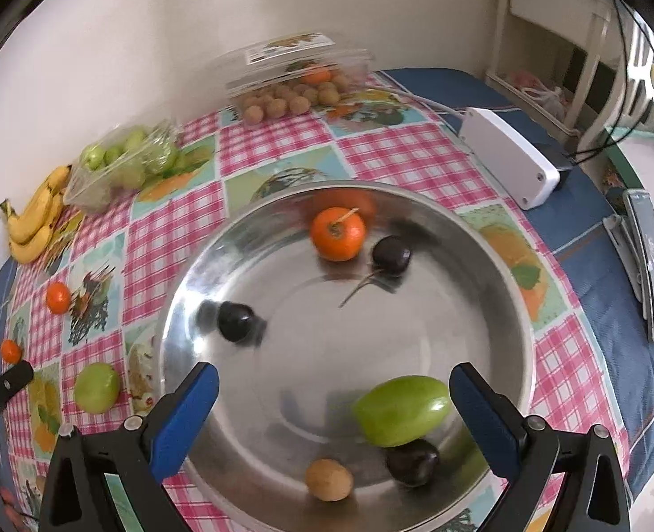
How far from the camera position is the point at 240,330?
168mm

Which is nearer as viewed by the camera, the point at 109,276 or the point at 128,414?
the point at 128,414

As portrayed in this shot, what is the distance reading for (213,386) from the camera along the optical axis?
0.319 feet

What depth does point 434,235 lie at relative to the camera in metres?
0.18

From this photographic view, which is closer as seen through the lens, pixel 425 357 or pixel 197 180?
pixel 425 357

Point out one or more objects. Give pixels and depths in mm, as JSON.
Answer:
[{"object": "small brown fruits", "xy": [294, 103], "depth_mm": 300}]

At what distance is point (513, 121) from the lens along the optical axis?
0.940ft

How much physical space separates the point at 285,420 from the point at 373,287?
10.7 cm

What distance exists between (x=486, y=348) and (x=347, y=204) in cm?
13.9

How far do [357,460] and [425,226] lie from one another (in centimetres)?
16.1

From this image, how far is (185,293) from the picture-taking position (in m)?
0.17

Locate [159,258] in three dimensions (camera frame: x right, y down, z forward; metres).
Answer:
(-0.157, -0.009, 0.222)

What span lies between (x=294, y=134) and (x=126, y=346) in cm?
27.2

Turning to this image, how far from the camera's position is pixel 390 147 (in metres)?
0.26

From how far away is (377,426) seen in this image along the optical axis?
0.382 feet

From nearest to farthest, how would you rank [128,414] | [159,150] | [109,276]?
[128,414] < [109,276] < [159,150]

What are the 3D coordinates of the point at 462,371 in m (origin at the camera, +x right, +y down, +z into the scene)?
(0.051, 0.039, 0.088)

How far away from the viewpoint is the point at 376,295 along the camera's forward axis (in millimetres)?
184
